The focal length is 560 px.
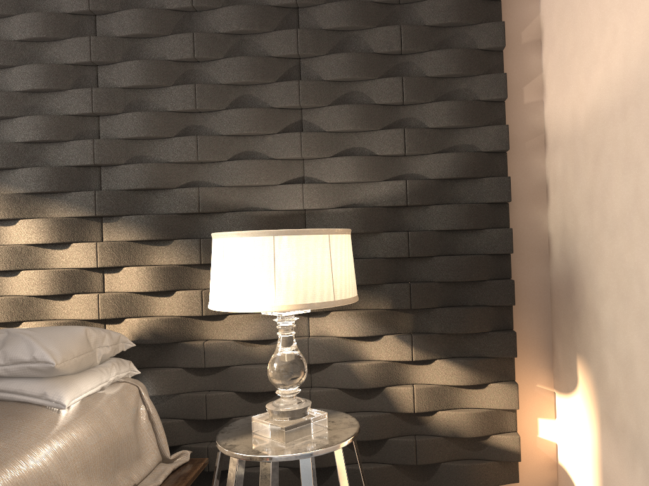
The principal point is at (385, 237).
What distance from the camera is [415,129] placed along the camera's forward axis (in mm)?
2145

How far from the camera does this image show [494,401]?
2.15m

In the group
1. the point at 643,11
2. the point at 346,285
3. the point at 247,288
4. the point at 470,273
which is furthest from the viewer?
the point at 470,273

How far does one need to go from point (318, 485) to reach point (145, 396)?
2.42 feet

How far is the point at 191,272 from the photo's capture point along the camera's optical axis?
7.14 ft

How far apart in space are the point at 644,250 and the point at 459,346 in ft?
3.17

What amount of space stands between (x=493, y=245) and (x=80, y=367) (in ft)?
4.96

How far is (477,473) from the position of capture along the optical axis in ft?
6.98

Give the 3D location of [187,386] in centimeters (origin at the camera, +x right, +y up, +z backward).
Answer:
(-77, -58, -216)

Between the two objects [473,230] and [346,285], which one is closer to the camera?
[346,285]

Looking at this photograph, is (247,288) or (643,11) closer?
(643,11)

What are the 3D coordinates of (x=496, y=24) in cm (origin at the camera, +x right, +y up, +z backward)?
(43, 82, -215)

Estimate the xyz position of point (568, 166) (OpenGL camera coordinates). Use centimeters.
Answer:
(63, 25, -193)

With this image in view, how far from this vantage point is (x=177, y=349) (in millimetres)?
2161

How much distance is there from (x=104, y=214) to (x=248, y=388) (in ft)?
2.86

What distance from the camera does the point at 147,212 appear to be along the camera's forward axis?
2180 millimetres

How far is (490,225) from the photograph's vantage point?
2.16 m

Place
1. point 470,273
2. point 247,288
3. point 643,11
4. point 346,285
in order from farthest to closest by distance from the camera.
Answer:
point 470,273
point 346,285
point 247,288
point 643,11

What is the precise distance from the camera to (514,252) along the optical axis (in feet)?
7.31

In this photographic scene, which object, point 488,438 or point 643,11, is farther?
point 488,438

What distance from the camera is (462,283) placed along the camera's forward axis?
2173mm

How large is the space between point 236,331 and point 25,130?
3.70 ft

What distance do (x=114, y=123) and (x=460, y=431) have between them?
179 cm
